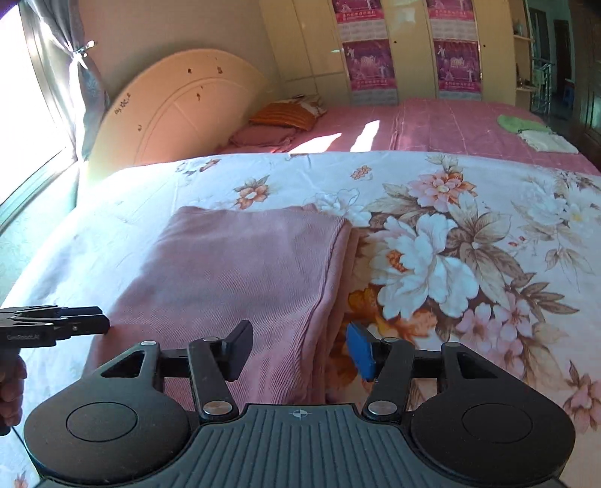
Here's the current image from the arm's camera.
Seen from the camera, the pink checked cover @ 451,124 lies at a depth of 43 in.
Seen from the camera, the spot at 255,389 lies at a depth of 7 in.
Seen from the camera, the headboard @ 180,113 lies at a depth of 46 in.
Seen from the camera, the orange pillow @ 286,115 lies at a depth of 61 in.
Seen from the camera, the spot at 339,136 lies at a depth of 53 in.
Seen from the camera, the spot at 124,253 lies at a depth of 15 in.
